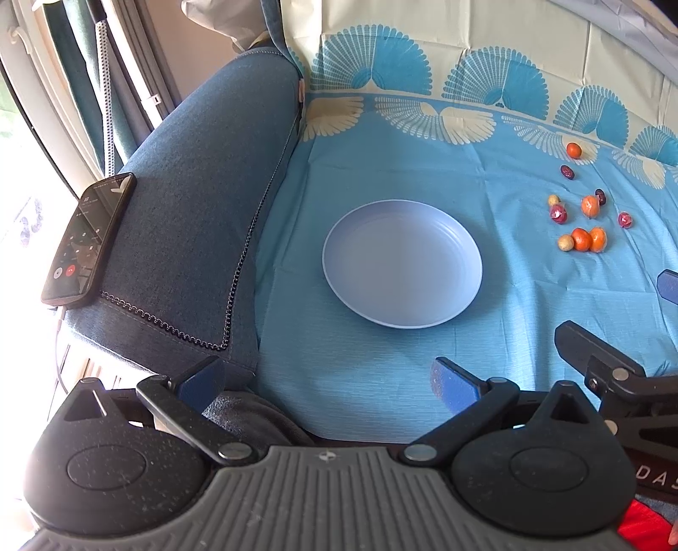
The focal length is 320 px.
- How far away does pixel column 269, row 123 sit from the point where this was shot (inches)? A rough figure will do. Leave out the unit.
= 18
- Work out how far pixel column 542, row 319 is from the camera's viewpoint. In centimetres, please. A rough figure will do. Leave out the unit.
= 33
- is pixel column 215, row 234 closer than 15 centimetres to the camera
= No
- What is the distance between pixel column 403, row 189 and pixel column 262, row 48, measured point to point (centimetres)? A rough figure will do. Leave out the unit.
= 48
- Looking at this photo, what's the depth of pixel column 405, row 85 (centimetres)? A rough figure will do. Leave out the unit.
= 58
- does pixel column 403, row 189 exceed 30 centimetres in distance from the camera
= Yes
